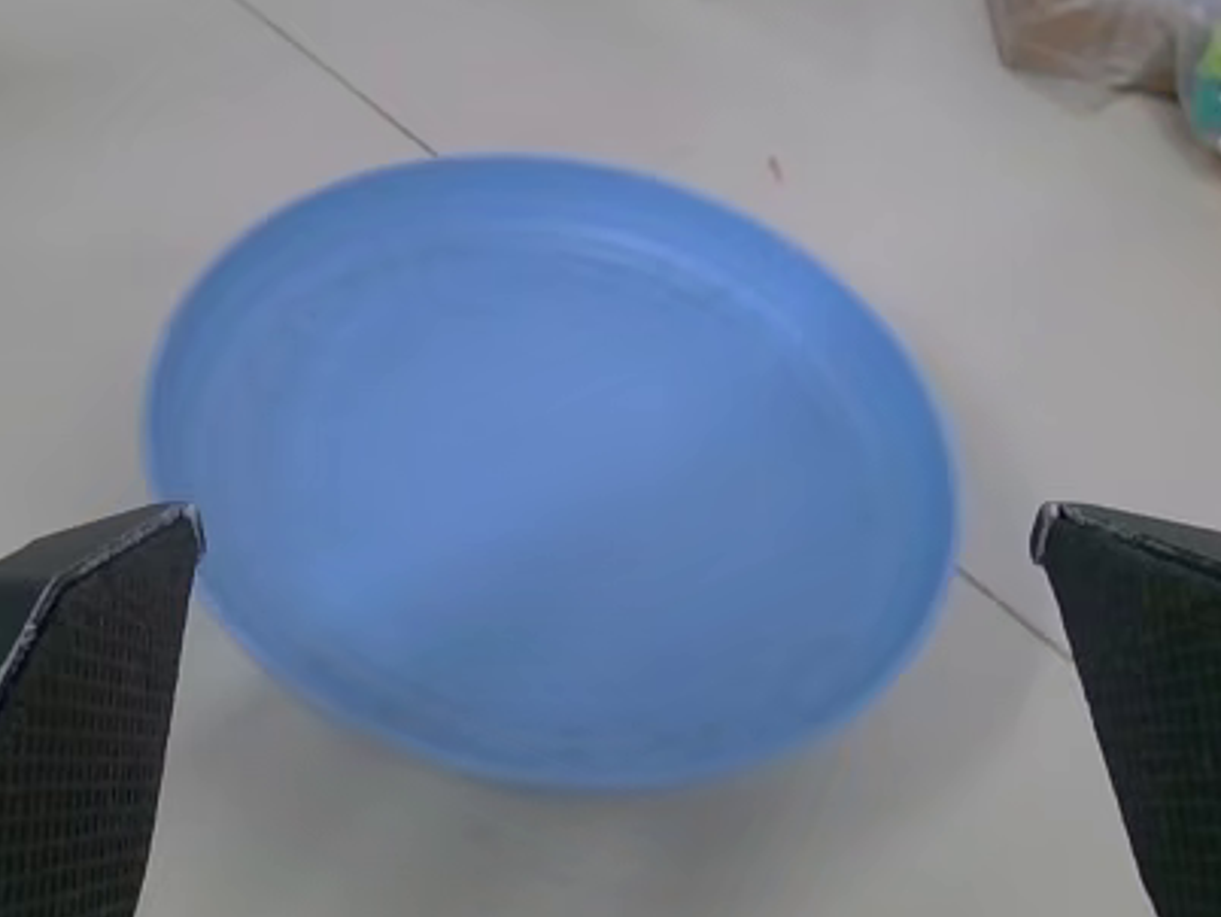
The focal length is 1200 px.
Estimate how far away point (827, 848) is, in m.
0.253
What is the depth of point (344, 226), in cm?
32.4
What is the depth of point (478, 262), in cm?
33.2
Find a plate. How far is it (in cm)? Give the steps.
Pixel: (566, 478)
Edges: (150, 473), (952, 473)
Size in the image = 952 − 150 = 802 px
True size ≈ 19.2 cm
Depth = focal length × true size / size in the image = 1200 × 19.2 / 802 = 28.7 cm
